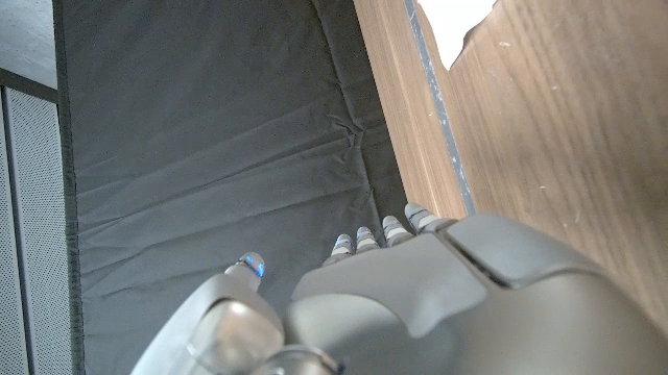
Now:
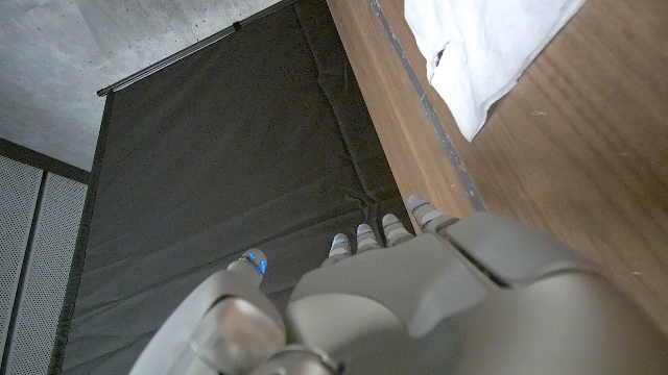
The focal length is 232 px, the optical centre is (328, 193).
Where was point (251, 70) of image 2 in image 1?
out of view
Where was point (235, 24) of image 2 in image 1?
out of view
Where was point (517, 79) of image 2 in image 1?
[492, 5]
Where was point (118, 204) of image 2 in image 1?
[98, 126]
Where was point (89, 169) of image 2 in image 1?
[53, 85]
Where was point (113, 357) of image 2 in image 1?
[124, 264]
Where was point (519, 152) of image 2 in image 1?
[484, 82]
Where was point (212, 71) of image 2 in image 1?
out of view
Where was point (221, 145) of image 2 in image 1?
[200, 62]
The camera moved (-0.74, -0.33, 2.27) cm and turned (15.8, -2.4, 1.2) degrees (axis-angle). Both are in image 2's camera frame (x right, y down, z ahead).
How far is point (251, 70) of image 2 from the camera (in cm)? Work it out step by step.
Match in image 1: out of view, so can't triangulate
Depth ≈ 75.3 cm
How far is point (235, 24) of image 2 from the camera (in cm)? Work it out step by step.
Match in image 1: out of view, so can't triangulate
Depth ≈ 86.1 cm
